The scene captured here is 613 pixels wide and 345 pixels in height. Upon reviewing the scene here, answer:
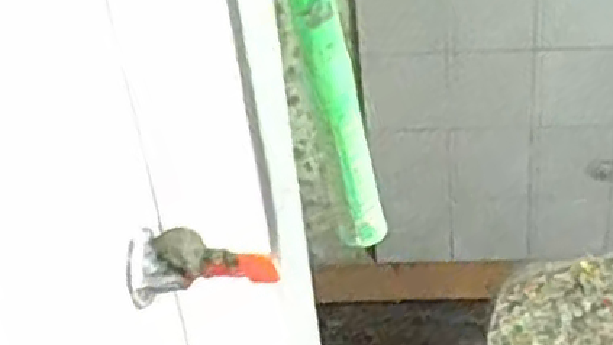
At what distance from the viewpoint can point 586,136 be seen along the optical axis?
1.624 metres

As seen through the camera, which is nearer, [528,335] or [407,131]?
[528,335]

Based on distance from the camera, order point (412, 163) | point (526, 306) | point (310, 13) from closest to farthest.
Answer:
point (310, 13), point (526, 306), point (412, 163)

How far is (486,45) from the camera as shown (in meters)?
1.601

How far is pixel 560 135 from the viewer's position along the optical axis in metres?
1.642

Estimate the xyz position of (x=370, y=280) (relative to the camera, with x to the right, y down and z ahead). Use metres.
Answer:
(0.131, 0.220, 1.875)

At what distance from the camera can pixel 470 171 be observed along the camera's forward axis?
171.5cm

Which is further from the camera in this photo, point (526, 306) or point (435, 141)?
point (435, 141)

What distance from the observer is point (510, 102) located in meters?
1.638

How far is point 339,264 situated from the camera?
1.886 meters

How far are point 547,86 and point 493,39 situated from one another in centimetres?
12.6

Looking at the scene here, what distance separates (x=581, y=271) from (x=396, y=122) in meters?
0.643

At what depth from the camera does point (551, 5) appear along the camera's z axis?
5.016ft

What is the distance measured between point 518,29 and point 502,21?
0.032 metres

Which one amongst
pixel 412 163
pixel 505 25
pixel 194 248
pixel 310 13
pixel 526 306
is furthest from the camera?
pixel 412 163

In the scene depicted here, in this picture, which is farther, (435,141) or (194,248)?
(435,141)

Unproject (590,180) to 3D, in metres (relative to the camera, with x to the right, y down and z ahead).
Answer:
(0.522, 0.014, 1.660)

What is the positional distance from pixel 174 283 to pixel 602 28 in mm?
1307

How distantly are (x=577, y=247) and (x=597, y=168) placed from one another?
171mm

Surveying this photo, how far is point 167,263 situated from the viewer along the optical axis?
36.6 cm

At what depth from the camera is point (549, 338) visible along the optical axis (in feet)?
3.809

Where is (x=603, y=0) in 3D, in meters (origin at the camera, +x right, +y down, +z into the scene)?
(0.491, -0.284, 1.496)

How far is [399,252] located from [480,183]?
0.230 meters
